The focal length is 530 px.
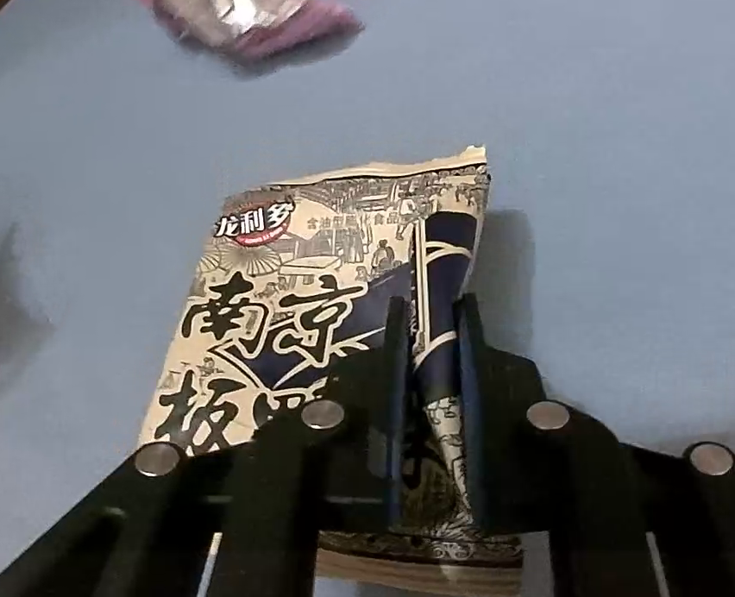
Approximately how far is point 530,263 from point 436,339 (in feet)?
0.251

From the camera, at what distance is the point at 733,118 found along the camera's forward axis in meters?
0.190

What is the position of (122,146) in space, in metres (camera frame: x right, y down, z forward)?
(-0.120, -0.067, 0.231)

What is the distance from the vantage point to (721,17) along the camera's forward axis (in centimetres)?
22.8

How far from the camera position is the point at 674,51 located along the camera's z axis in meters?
0.217

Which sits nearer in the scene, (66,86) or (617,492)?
(617,492)

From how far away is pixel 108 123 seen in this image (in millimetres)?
242

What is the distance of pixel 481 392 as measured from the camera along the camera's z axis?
3.37 inches

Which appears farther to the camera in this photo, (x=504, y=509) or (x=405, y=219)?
(x=405, y=219)

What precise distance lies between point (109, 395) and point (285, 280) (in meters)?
0.082

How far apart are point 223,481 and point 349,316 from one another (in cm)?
6.2

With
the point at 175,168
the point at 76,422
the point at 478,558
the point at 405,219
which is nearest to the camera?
the point at 478,558

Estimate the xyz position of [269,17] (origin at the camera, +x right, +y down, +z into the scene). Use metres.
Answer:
(-0.048, -0.127, 0.219)

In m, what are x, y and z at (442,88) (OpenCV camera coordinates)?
(0.033, -0.092, 0.221)

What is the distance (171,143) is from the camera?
0.226 m

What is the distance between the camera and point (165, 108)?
0.790ft

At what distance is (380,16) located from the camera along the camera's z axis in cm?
25.5

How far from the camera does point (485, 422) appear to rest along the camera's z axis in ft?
0.260

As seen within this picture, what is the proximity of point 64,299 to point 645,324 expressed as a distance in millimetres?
212

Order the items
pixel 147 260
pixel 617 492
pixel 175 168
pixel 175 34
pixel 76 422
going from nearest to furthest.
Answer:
pixel 617 492 < pixel 76 422 < pixel 147 260 < pixel 175 168 < pixel 175 34

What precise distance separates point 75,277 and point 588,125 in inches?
8.72

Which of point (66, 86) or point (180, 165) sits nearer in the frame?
point (180, 165)

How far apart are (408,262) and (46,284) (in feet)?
0.519
